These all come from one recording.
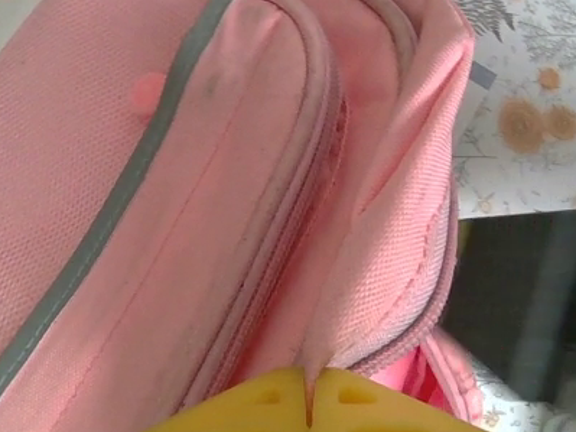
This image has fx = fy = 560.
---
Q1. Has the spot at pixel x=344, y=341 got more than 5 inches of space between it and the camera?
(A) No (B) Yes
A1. A

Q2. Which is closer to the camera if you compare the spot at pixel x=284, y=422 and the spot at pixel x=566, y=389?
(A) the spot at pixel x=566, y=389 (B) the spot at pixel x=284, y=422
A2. B

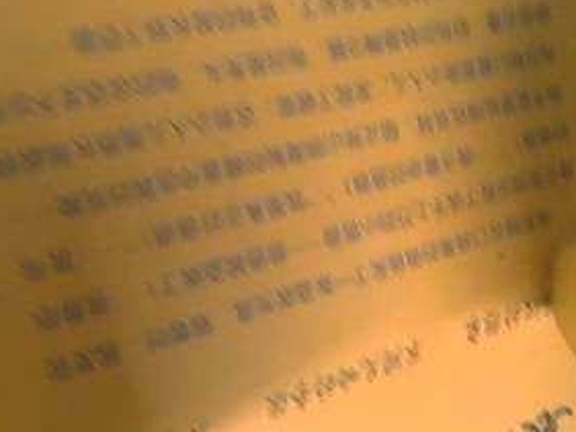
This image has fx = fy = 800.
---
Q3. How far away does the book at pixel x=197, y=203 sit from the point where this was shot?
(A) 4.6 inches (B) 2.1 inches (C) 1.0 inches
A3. A

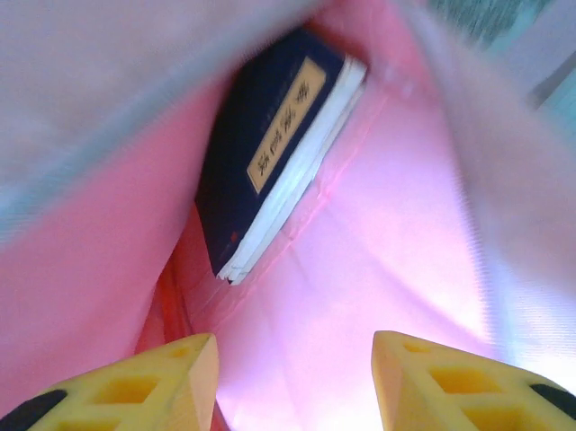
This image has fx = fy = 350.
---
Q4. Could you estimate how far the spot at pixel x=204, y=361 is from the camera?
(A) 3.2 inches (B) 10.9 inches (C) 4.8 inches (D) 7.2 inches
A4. A

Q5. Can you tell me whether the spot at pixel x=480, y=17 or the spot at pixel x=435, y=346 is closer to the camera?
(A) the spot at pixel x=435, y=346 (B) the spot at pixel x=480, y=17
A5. A

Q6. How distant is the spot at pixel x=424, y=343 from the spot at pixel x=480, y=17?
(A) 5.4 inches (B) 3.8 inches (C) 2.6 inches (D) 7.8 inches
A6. D

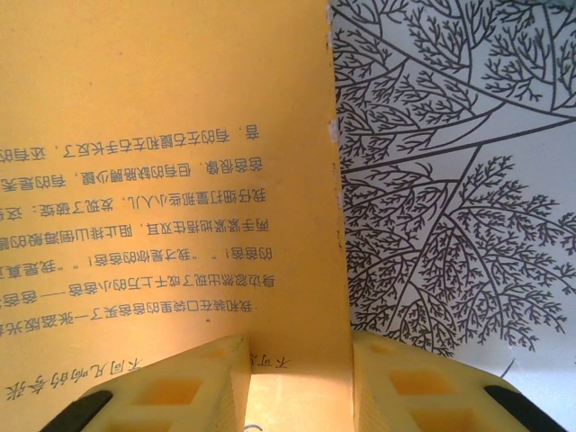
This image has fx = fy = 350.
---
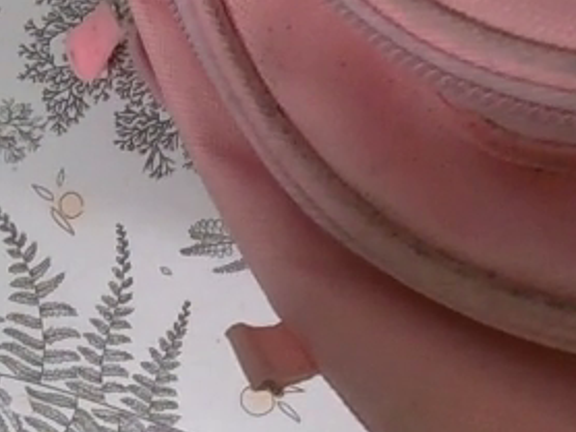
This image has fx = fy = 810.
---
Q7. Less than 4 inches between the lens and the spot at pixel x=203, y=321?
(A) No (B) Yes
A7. A

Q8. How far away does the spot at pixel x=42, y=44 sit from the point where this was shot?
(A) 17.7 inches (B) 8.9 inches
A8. B

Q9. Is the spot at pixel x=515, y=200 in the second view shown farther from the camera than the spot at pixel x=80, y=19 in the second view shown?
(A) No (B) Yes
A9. B

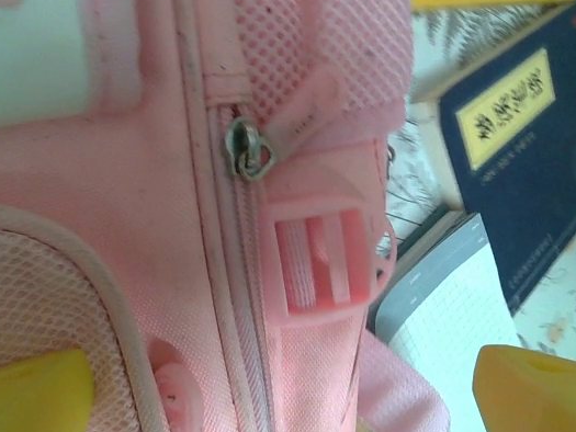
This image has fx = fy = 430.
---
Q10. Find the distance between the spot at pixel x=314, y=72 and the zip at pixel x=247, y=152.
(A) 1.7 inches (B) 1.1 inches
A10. B

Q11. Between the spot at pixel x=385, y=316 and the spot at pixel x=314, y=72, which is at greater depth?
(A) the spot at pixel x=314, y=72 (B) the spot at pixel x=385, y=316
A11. B

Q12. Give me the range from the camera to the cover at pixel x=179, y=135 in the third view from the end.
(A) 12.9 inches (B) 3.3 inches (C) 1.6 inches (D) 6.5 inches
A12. B

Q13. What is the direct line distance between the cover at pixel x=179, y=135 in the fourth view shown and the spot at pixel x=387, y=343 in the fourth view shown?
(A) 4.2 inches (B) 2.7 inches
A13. B

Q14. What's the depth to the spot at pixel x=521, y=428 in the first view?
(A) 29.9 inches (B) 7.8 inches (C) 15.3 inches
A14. C

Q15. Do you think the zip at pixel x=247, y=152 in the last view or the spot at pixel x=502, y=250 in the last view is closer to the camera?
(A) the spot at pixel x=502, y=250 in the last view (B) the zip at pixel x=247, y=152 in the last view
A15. B

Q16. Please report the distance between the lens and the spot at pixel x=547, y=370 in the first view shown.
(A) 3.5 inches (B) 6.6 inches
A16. B

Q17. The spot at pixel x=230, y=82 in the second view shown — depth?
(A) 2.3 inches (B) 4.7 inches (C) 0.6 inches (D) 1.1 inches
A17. B

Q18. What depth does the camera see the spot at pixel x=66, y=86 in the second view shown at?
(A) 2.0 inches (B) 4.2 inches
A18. B

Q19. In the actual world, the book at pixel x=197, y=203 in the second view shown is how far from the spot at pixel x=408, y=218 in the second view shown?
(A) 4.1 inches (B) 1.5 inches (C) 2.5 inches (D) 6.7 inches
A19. B

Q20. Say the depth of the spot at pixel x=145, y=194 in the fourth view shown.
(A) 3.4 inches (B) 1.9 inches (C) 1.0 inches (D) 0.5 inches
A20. A

